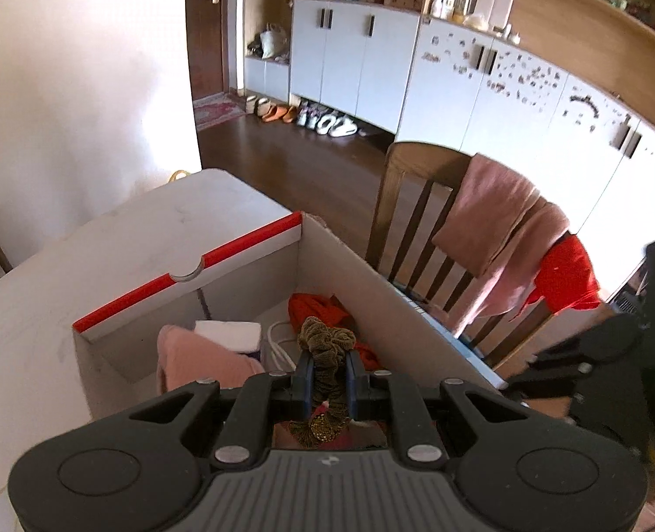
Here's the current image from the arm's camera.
Determine the distance from the white table at pixel (47, 294) to the surface at (312, 50). (in metres)
It's about 2.211 m.
How far apart, point to point, are the white packet at pixel (229, 333) and the open cardboard box at pixel (255, 267), in metres?
About 0.066 m apart.
how much farther is the open cardboard box at pixel (255, 267) compared to the white packet at pixel (229, 333)
(in metres)
The open cardboard box at pixel (255, 267) is 0.046 m farther back.
How far is the white table at pixel (47, 294) from where the picture was taken, in metres?
About 0.302 m.
How much farther from the viewer is the surface at (482, 51) than the surface at (75, 273), in metres?
That's about 0.890 m.
